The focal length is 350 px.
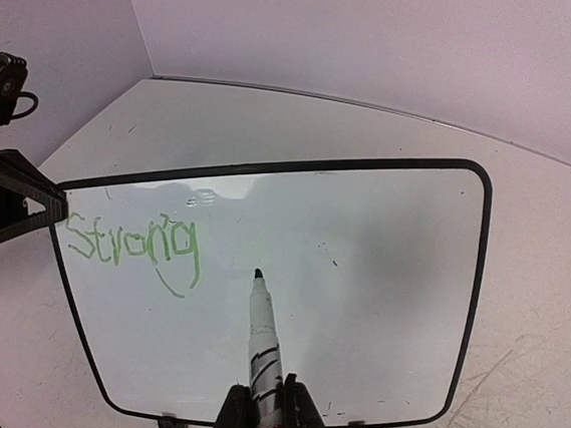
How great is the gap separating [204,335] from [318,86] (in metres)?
0.56

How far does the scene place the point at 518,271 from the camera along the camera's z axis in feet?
1.14

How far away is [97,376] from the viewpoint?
0.25 m

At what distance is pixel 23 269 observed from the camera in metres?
0.41

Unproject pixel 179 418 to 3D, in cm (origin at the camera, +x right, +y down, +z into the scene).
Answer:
(-9.0, 17.6, 25.1)

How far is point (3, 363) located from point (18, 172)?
11.84 inches

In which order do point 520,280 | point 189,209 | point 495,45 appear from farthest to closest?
point 495,45
point 520,280
point 189,209

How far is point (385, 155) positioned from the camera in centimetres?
49.6

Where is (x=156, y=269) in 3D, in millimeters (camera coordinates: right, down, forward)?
(-85, 36, 214)

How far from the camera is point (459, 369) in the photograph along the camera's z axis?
22.2 cm

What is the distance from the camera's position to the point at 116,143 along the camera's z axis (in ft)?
1.94

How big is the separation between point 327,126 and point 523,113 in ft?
1.15

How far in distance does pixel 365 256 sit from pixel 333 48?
49.7 cm

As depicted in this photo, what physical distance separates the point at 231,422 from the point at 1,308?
49.7 centimetres

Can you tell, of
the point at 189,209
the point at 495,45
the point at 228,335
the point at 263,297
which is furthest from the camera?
the point at 495,45

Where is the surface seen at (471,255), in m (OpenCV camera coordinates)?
(0.120, 0.025, 0.200)

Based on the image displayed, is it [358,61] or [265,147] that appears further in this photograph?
[358,61]

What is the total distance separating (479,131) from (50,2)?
0.86 m

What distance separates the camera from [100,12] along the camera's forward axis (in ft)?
2.00

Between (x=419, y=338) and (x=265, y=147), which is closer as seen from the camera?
(x=419, y=338)

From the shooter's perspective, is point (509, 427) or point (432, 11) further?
point (432, 11)

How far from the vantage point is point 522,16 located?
37.9cm

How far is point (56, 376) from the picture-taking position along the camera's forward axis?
0.989ft
